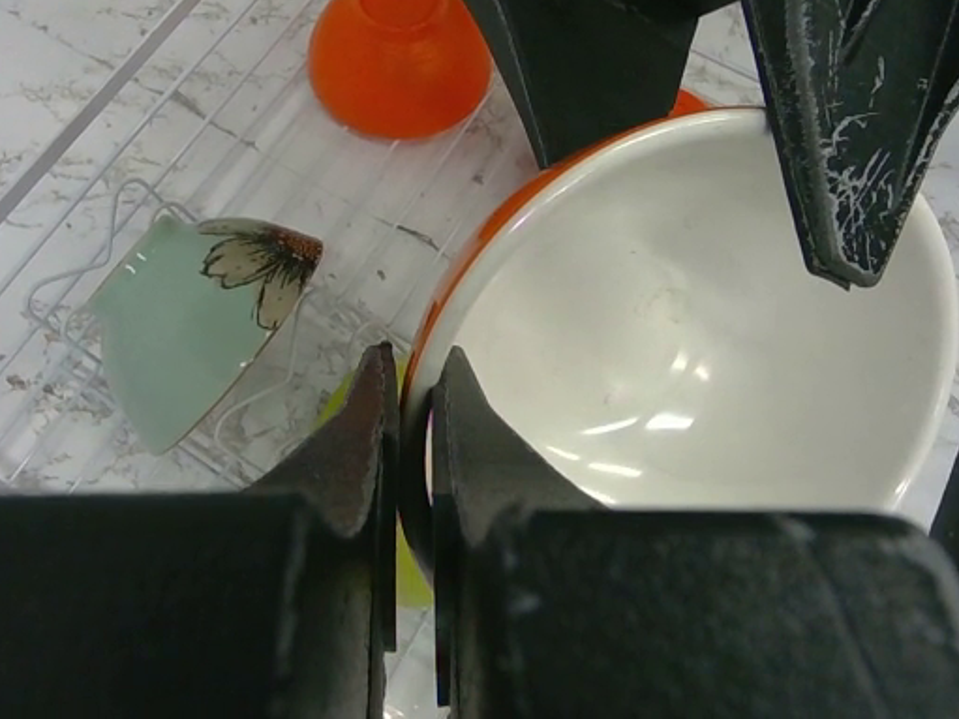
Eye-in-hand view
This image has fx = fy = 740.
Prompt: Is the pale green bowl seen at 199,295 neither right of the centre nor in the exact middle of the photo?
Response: Yes.

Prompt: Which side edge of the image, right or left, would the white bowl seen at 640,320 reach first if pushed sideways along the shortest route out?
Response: Right.

